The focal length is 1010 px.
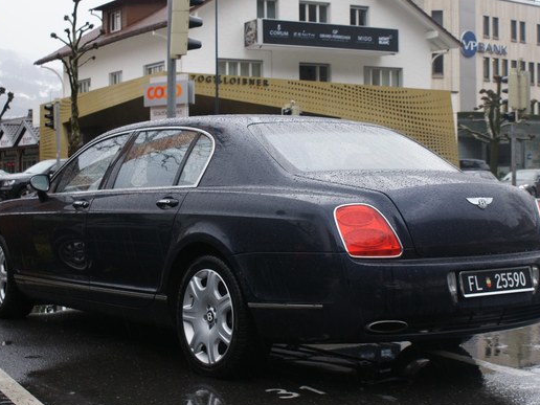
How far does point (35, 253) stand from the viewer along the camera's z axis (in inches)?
285

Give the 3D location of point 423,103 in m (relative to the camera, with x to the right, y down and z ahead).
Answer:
(7.42, -4.81, 48.83)

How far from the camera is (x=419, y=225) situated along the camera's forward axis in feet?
16.6

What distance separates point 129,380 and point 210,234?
92cm

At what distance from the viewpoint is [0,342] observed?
6.78 meters

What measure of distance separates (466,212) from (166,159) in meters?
2.01

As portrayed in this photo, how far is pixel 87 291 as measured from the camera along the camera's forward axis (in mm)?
6580

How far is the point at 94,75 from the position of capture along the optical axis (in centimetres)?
5209

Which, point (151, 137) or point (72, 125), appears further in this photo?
point (72, 125)

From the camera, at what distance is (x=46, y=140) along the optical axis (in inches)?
2086

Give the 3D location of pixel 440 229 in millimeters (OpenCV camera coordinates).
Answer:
(860, 138, 5101)

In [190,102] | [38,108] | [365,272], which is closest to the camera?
[365,272]

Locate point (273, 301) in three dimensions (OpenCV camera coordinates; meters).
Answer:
(0.02, 0.51, 5.17)

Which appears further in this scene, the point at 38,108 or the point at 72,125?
the point at 38,108

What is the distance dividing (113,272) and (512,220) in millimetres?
2480

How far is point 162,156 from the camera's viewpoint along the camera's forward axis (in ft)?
20.9

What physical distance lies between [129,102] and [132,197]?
125ft

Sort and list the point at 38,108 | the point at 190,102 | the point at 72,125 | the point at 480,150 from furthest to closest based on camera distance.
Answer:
the point at 480,150, the point at 38,108, the point at 72,125, the point at 190,102

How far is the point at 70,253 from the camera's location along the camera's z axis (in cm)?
679

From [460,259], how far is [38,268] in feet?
11.0

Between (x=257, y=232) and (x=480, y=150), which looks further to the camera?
(x=480, y=150)

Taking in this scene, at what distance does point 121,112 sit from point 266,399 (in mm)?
43457

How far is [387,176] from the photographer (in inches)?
215
